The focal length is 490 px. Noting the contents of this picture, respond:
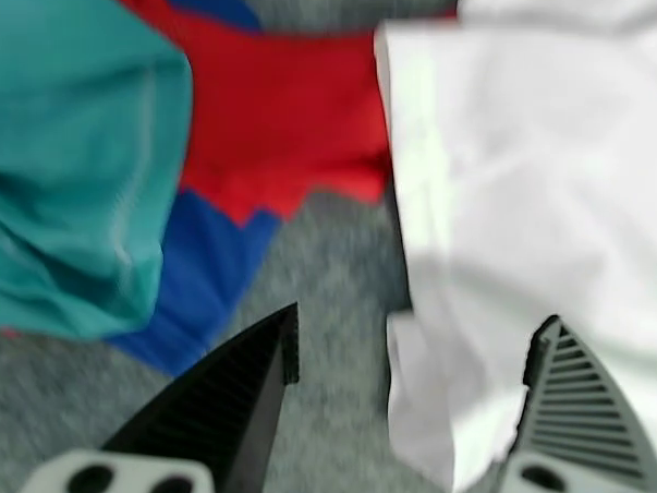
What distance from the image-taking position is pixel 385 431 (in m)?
0.217

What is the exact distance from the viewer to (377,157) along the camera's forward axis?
7.79 inches

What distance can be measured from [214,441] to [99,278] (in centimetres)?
13.3

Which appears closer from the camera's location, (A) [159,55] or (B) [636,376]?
(A) [159,55]

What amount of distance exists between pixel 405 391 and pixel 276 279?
73 mm

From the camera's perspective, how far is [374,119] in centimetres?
18.8

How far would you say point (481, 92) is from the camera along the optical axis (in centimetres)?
20.3

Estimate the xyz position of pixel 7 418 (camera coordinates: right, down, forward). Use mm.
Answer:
(-136, 73, 207)

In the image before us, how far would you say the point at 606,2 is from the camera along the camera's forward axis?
0.676 ft

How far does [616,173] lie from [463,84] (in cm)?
7.6

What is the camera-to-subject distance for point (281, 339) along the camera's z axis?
11.9 cm

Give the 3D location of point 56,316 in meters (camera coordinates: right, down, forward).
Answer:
(-0.102, 0.026, 0.183)

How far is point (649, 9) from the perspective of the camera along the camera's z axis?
0.205 m

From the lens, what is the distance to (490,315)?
215 millimetres

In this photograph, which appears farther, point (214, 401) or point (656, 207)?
point (656, 207)

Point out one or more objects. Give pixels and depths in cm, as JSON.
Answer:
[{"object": "red shirt", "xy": [281, 105], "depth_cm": 18.1}, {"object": "blue shirt", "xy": [216, 267], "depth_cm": 20.3}, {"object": "teal shirt", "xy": [74, 147], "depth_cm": 16.6}]

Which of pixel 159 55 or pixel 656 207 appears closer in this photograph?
pixel 159 55

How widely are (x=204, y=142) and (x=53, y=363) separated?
0.379ft
